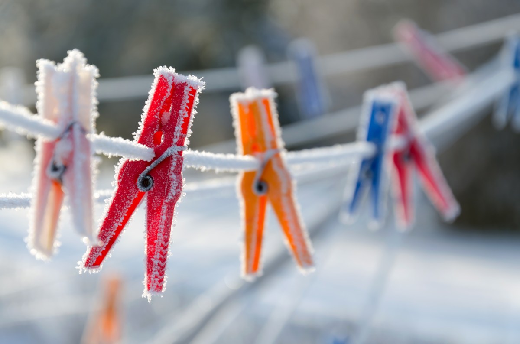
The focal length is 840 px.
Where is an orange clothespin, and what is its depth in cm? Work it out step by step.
Location: (265, 180)
Opposite edges: (251, 87), (302, 271)
Size in pixels = sqrt((302 - 251)**2 + (271 - 87)**2) = 191 px
Actual size ~ 7.6 cm
Distance from the camera = focal length * actual size / size in pixels = 840 * 7.6 / 191 = 33.4 cm
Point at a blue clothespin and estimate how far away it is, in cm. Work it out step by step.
Location: (375, 163)
Opposite edges: (371, 226), (382, 93)
Size in pixels = sqrt((382 - 371)**2 + (226 - 93)**2) = 133 px
Actual size ~ 6.7 cm
Distance from the camera = focal length * actual size / size in pixels = 840 * 6.7 / 133 = 42.3 cm
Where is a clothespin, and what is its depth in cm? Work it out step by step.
Location: (153, 175)
Opposite edges: (144, 296), (180, 75)
Size in pixels = sqrt((180 - 144)**2 + (296 - 75)**2) = 224 px
Actual size ~ 7.5 cm
Distance from the camera = focal length * actual size / size in pixels = 840 * 7.5 / 224 = 28.1 cm
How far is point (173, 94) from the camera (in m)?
0.28
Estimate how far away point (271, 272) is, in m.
0.54
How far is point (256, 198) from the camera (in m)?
0.34
